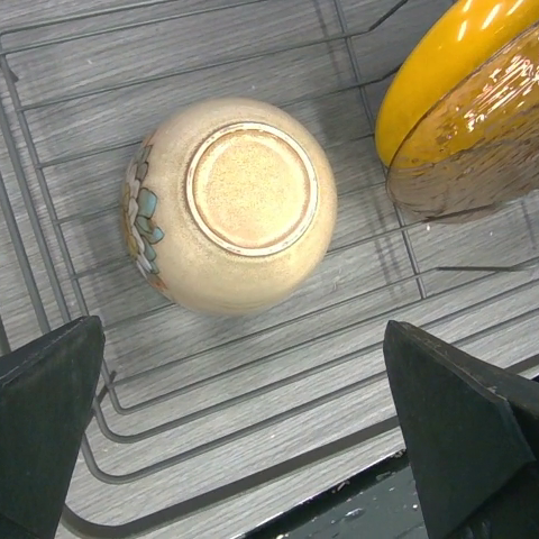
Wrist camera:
- side offset from the fingertips to the beige bowl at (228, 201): left 6 mm
- lens-to-yellow plate at (480, 23) distance: 203 mm
- distance, fingertips to the dish rack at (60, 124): 192 mm
- the yellow plate at (480, 23) lateral displacement from the gripper axis: right 101 mm
